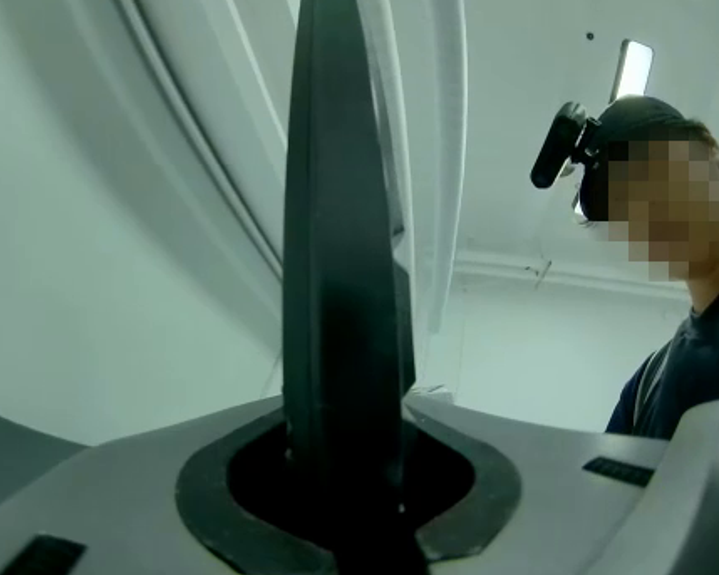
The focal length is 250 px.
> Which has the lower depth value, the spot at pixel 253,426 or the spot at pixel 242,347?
The spot at pixel 253,426
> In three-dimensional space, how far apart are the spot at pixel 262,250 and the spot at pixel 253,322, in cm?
29.5 cm
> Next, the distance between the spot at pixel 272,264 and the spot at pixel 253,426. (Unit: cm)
102.5 cm
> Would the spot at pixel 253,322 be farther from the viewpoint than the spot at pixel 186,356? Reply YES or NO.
YES
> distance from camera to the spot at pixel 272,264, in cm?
103.2 cm
